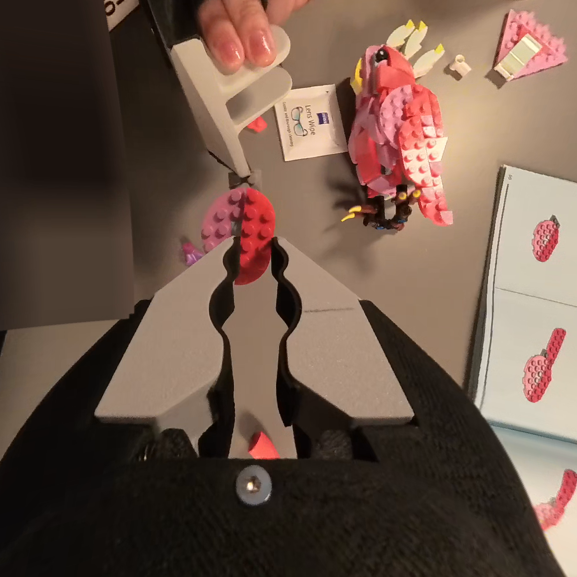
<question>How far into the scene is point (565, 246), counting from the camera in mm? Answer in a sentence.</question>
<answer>It's about 265 millimeters away.</answer>
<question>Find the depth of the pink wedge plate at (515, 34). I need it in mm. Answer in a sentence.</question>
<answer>The depth is 265 millimeters.</answer>
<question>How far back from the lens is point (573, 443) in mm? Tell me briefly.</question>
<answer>Around 257 millimeters.</answer>
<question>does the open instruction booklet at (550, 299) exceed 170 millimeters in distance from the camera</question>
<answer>yes</answer>
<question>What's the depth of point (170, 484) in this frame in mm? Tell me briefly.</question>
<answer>Somewhere near 51 millimeters.</answer>
